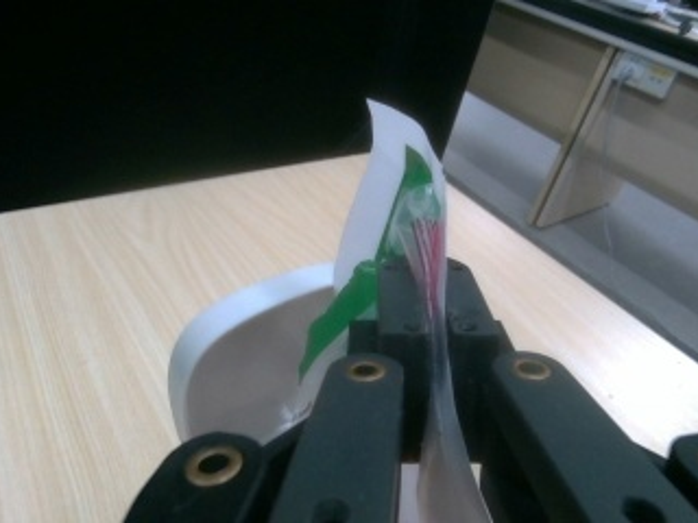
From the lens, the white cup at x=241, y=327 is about 132 mm away.
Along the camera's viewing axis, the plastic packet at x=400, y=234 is 111 mm out.
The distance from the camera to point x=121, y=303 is 363 mm.
